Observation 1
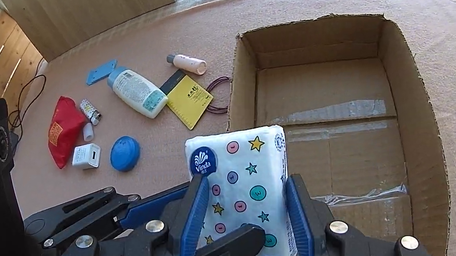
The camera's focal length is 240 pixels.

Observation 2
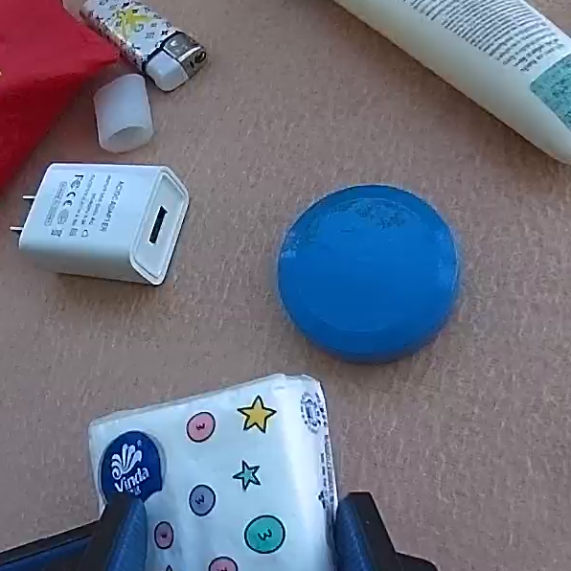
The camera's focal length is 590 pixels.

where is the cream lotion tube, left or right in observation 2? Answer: right
